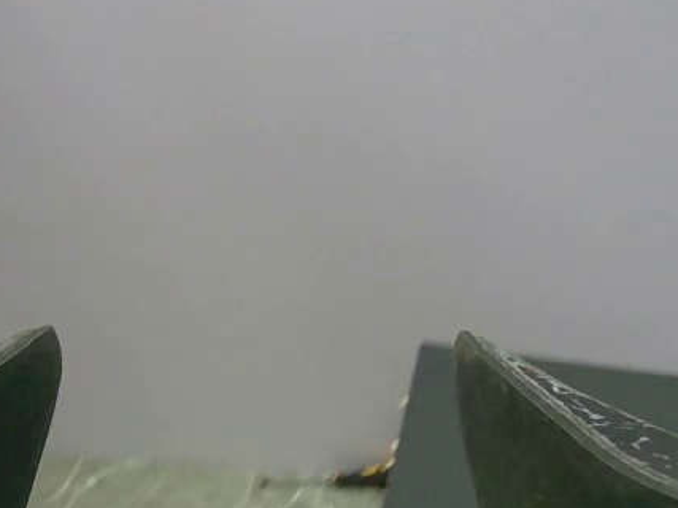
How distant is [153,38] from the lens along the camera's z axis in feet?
2.22

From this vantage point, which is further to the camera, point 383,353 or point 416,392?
point 383,353

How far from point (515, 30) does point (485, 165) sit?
0.484 ft

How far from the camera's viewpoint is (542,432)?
0.10 metres

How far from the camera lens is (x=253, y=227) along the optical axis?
78.1cm

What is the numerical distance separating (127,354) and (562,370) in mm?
499

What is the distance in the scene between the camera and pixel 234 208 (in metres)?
0.77

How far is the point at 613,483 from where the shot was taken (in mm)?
79

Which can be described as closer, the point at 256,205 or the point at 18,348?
the point at 18,348

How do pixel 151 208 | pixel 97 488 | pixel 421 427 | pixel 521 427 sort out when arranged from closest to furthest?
pixel 521 427 → pixel 421 427 → pixel 151 208 → pixel 97 488

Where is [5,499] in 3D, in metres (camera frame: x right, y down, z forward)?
(-0.059, 0.043, 0.115)

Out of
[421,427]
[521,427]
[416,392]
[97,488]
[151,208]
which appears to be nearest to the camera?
[521,427]

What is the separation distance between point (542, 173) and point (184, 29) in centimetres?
42.9

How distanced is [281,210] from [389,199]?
124 millimetres

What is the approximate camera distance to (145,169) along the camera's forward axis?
2.401ft

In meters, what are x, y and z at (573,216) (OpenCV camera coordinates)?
(0.277, -0.044, 0.840)

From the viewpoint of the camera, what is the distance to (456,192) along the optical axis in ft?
2.63

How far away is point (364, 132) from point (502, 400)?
0.66 m

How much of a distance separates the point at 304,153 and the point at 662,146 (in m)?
0.41

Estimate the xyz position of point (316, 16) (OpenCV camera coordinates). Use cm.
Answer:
(-2.4, -23.9, 69.3)

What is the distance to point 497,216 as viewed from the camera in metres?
0.82

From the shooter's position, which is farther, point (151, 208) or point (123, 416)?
point (123, 416)

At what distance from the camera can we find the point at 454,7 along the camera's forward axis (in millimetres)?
709
